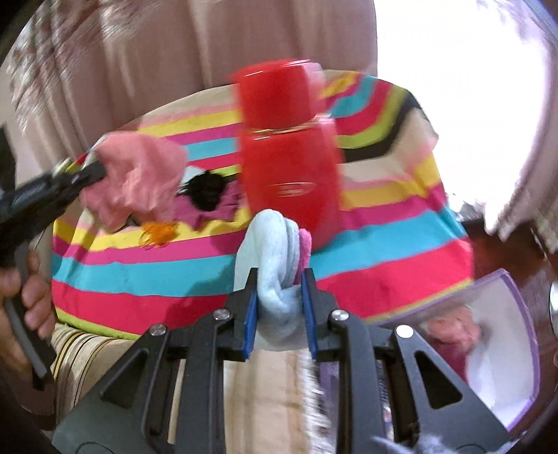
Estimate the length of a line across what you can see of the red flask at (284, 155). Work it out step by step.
Physical span ≈ 10.3 cm
Endpoints: (240, 159), (339, 152)
Apparent span = √((339 − 240)² + (159 − 152)²) = 99 px
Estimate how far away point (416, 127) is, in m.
0.300
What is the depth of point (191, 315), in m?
0.240
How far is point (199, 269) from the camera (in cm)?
29.0
